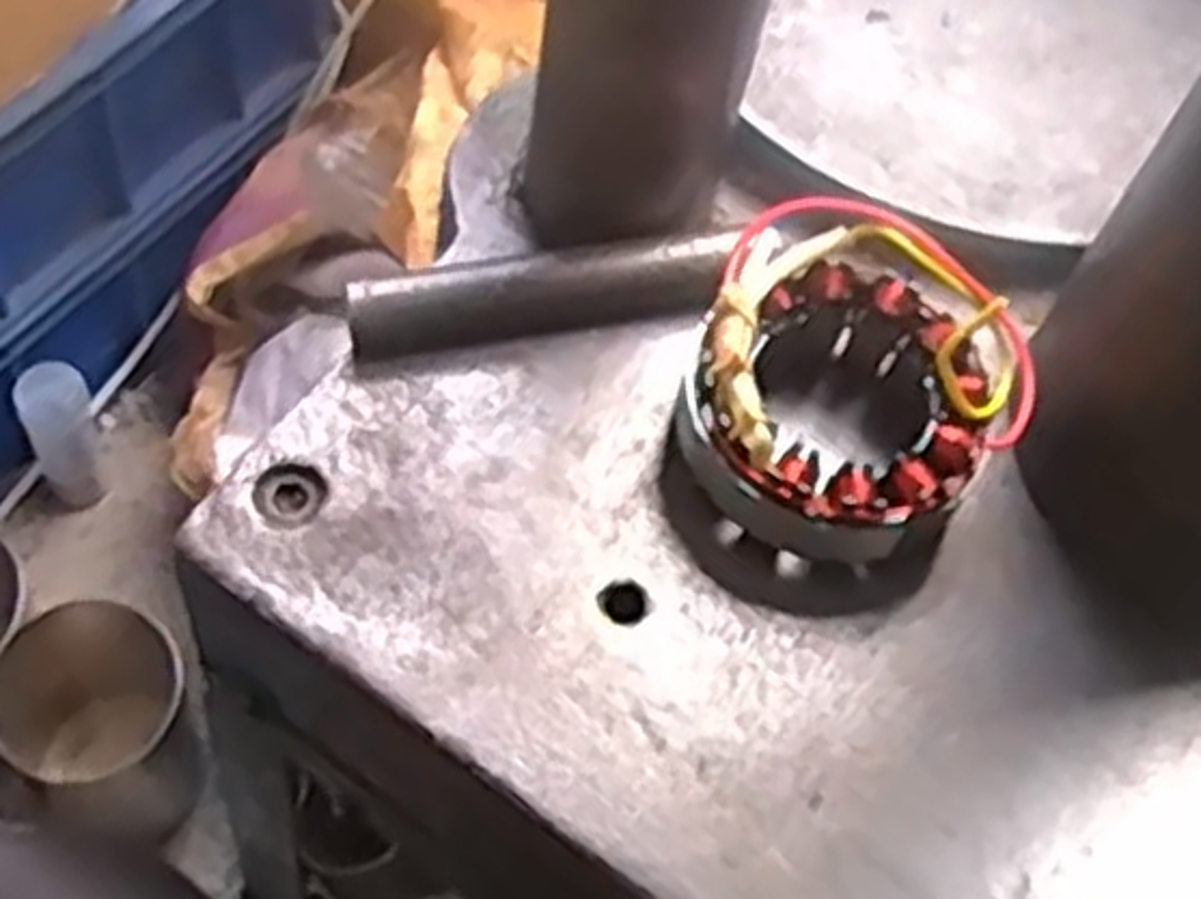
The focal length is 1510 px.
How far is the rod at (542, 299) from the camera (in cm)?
47.4
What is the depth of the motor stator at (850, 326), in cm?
44.2
